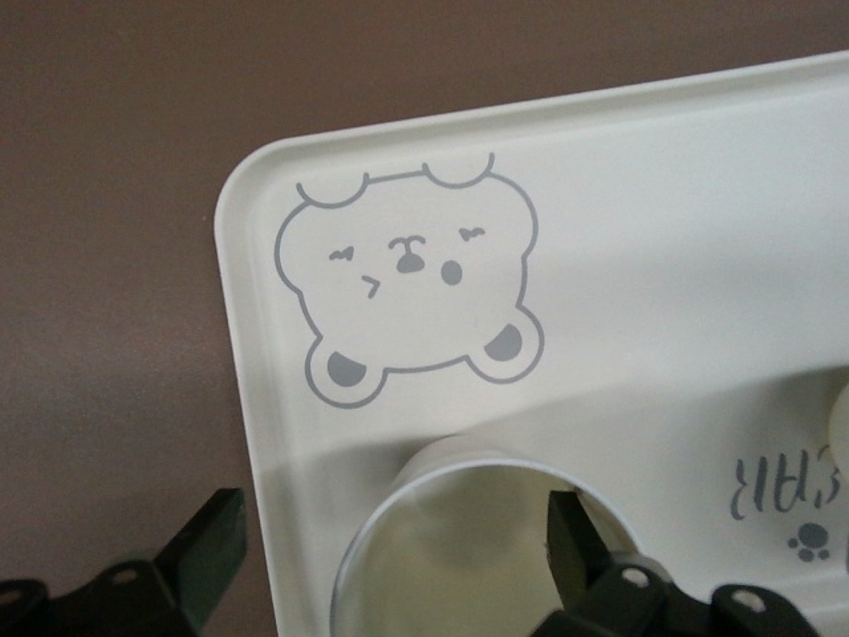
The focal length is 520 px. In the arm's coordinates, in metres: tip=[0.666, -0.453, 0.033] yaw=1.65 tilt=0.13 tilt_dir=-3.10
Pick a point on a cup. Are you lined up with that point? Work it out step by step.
Cup: at (446, 560)
Spot straight below the gripper: (402, 487)
Error right in the picture ≈ 0.017 m
Error up in the picture ≈ -0.028 m
Picture right, in the arm's axes = (cos(yaw), sin(yaw)) = (cos(1.65), sin(1.65)) = (-0.079, 0.997)
Picture up, in the arm's axes = (-sin(yaw), cos(yaw)) = (-0.997, -0.079)
Move = error right * picture right + error up * picture up = 0.017 * (-0.079, 0.997) + (-0.028) * (-0.997, -0.079) = (0.027, 0.019) m
Goal = tip + move = (0.666, -0.453) + (0.027, 0.019) = (0.693, -0.434) m
Length of the move = sqrt(0.027^2 + 0.019^2) = 0.033 m
Lined up (within 0.02 m)? 0.033 >= 0.02, so no
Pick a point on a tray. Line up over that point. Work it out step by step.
Tray: at (597, 282)
Spot straight below the gripper: (402, 487)
Error right in the picture ≈ 0.078 m
Error up in the picture ≈ 0.079 m
Picture right, in the arm's axes = (cos(yaw), sin(yaw)) = (cos(1.65), sin(1.65)) = (-0.079, 0.997)
Picture up, in the arm's axes = (-sin(yaw), cos(yaw)) = (-0.997, -0.079)
Move = error right * picture right + error up * picture up = 0.078 * (-0.079, 0.997) + 0.079 * (-0.997, -0.079) = (-0.085, 0.072) m
Goal = tip + move = (0.666, -0.453) + (-0.085, 0.072) = (0.581, -0.381) m
Length of the move = sqrt((-0.085)^2 + 0.072^2) = 0.111 m
Lined up already (within 0.02 m)? 0.111 >= 0.02, so no
